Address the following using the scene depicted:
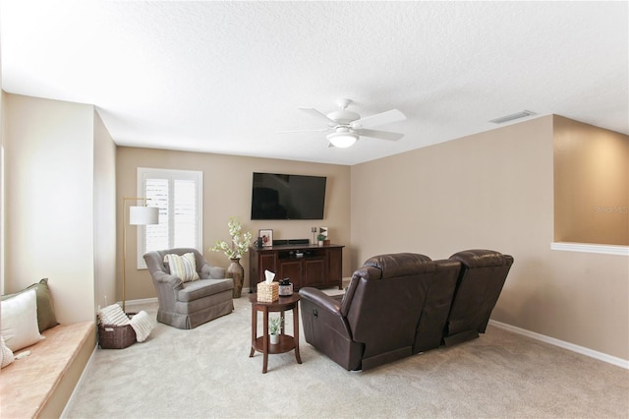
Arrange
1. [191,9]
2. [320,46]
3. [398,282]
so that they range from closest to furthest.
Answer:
[191,9] → [320,46] → [398,282]

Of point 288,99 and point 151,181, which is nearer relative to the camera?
point 288,99

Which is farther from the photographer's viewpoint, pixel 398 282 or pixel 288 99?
pixel 288 99

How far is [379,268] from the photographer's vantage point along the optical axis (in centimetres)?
260

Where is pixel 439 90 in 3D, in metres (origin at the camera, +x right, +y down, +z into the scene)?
(1.17, -1.10, 3.01)

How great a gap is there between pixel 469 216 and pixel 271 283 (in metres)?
3.16

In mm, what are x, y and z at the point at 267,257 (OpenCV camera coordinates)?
(-841, 859, 5824)

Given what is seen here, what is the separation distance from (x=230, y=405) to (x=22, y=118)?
320cm

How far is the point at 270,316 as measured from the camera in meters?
4.61

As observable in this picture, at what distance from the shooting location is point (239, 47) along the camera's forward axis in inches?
88.4

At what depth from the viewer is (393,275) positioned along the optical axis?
2.64 metres

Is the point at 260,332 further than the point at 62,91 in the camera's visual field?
Yes

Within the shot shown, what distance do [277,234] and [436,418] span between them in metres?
4.67

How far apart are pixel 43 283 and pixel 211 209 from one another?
309 cm

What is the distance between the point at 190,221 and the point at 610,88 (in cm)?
583

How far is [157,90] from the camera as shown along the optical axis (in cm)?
302

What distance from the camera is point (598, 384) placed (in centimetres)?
284

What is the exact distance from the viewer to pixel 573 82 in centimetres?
285

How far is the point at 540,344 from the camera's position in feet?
12.1

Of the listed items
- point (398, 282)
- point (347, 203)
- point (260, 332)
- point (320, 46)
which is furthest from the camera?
point (347, 203)

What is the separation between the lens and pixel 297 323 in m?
3.23

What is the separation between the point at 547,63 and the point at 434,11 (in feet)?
4.24

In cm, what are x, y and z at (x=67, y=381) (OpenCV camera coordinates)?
(-188, 130, 246)
